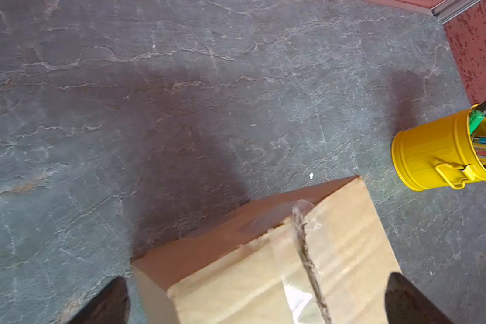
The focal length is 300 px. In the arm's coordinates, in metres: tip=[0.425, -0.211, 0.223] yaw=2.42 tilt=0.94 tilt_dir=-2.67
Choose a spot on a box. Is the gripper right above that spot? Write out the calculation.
Box: at (261, 293)
Spot straight below the gripper: (208, 282)
Offset right in the picture ≈ 0.027 m
Offset up in the picture ≈ -0.006 m
Picture right, in the arm's axes = (cos(yaw), sin(yaw)) = (cos(2.42), sin(2.42)) = (-0.751, 0.661)
Picture up, in the arm's axes = (-sin(yaw), cos(yaw)) = (-0.661, -0.751)
Move = offset right · picture right + offset up · picture up = 0.027 · (-0.751, 0.661) + (-0.006) · (-0.661, -0.751) = (-0.016, 0.022) m
Goal = tip + move = (0.425, -0.211) + (-0.016, 0.022) = (0.409, -0.189) m
Distance to move = √((-0.016)² + 0.022²) = 0.027 m
Lined up (within 0.02 m)? 0.027 ≥ 0.02, so no
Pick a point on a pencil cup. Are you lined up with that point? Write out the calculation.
Pencil cup: at (433, 153)
Spot straight below the gripper: (208, 282)
Offset right in the picture ≈ 0.342 m
Offset up in the picture ≈ 0.123 m
Picture right, in the arm's axes = (cos(yaw), sin(yaw)) = (cos(2.42), sin(2.42)) = (-0.751, 0.661)
Picture up, in the arm's axes = (-sin(yaw), cos(yaw)) = (-0.661, -0.751)
Move = offset right · picture right + offset up · picture up = 0.342 · (-0.751, 0.661) + 0.123 · (-0.661, -0.751) = (-0.338, 0.134) m
Goal = tip + move = (0.425, -0.211) + (-0.338, 0.134) = (0.087, -0.077) m
Distance to move = √((-0.338)² + 0.134²) = 0.364 m
Lined up (within 0.02 m)? 0.364 ≥ 0.02, so no
